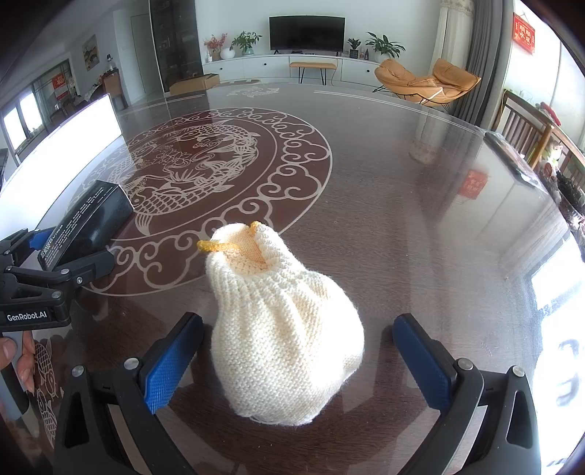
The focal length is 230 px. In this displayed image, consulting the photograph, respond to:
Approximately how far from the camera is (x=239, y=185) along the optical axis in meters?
0.182

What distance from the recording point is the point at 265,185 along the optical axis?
18.1 centimetres

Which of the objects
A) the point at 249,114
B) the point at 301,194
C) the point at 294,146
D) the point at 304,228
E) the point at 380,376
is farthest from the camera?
the point at 249,114

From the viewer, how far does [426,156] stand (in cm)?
22.1

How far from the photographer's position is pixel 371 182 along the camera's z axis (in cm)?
18.5

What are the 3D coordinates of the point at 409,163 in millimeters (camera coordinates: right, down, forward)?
(123, -95, 208)

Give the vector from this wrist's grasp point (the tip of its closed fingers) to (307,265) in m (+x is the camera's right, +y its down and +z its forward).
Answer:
(0.006, -0.028, 0.006)

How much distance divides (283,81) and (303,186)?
110.90 inches

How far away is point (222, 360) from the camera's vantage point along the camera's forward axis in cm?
6.5

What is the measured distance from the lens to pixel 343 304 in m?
0.085

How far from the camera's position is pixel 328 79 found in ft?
6.668

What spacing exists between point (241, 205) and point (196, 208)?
3.8 centimetres

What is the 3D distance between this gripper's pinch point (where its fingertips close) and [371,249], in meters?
0.063

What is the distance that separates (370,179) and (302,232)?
89 mm

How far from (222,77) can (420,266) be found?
3.268 metres

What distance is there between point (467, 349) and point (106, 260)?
9.93 inches

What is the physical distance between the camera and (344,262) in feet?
0.449

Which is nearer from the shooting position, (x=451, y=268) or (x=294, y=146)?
(x=451, y=268)

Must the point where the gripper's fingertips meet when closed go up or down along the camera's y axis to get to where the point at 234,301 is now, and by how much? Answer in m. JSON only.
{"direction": "up", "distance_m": 0.017}

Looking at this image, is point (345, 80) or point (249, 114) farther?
point (345, 80)

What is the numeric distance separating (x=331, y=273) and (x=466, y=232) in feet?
0.426

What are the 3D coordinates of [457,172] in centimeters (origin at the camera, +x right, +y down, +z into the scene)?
(19.6, -9.5, 20.8)

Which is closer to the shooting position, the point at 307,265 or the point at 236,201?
the point at 307,265

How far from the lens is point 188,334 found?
0.092 m

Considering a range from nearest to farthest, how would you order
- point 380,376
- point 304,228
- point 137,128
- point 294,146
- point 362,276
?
point 380,376
point 362,276
point 304,228
point 294,146
point 137,128

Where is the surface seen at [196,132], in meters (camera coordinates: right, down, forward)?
(-0.137, -0.164, 0.259)

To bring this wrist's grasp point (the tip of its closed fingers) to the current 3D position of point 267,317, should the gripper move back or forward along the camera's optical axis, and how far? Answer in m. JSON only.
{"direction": "back", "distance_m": 0.053}
